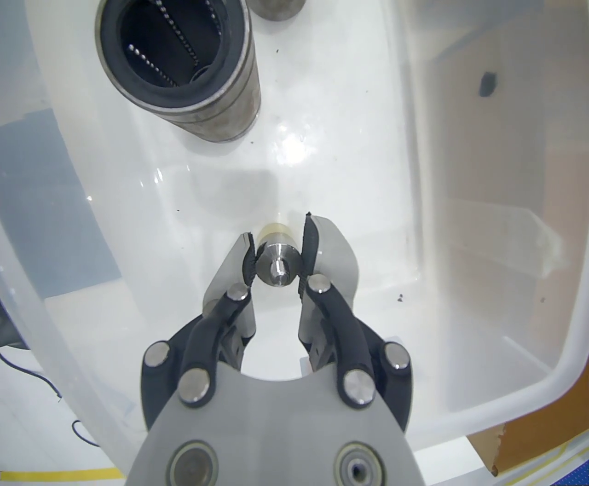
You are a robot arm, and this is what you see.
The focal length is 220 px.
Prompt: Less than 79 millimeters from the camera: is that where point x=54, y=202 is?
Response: No.

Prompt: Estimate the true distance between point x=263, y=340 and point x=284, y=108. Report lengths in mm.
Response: Around 175 millimeters.

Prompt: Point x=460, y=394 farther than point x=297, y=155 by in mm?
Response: Around 59 millimeters.

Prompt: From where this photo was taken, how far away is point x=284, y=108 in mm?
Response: Around 135 millimeters.

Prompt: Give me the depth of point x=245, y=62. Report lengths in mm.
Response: Around 69 millimeters.

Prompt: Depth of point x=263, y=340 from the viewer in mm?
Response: Around 183 millimeters.

